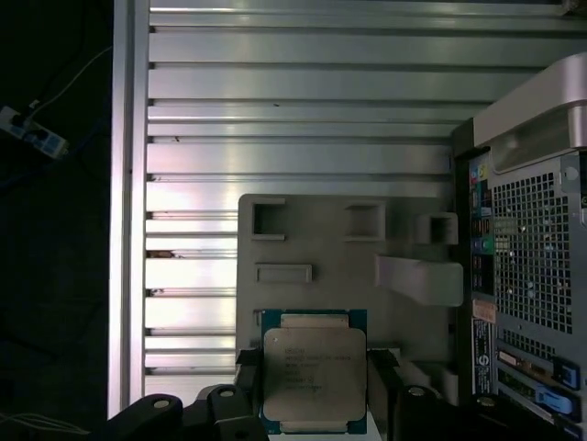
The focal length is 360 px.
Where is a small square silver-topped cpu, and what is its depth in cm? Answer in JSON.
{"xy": [315, 374], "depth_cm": 14.6}
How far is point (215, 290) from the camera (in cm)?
37.3
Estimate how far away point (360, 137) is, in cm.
38.5
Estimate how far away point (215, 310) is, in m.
0.372
